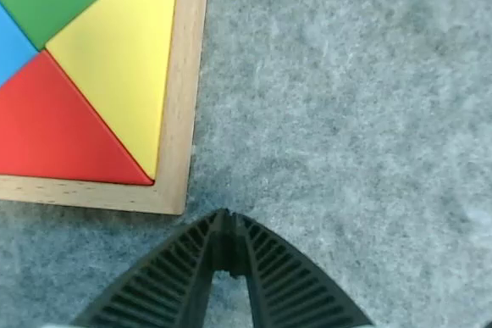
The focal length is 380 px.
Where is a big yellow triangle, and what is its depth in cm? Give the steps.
Position in the image: (112, 50)
Opposite edges: (46, 48), (167, 61)
Size in the image = √((167 − 46)² + (61 − 48)²) = 122 px
True size ≈ 4.7 cm
Distance = focal length × true size / size in the image = 380 × 4.7 / 122 = 14.6 cm
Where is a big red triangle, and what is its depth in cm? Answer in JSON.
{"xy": [36, 129], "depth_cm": 14.0}
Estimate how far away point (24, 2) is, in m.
0.15
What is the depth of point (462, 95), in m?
0.14
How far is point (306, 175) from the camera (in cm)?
13.8
